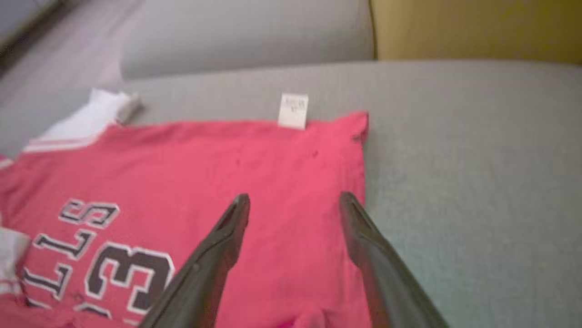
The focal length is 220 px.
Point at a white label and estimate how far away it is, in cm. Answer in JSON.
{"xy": [293, 101], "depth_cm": 21.3}
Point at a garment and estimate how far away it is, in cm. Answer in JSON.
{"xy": [116, 199], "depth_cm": 20.8}
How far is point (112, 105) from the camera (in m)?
0.305
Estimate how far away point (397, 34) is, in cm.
35.0
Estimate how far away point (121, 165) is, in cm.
22.8
